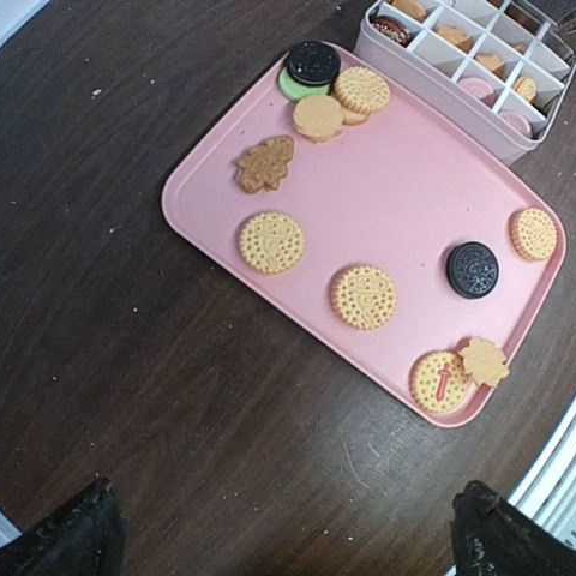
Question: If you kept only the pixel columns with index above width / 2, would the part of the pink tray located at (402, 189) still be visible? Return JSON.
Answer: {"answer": "yes"}

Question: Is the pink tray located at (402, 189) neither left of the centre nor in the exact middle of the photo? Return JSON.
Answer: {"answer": "yes"}

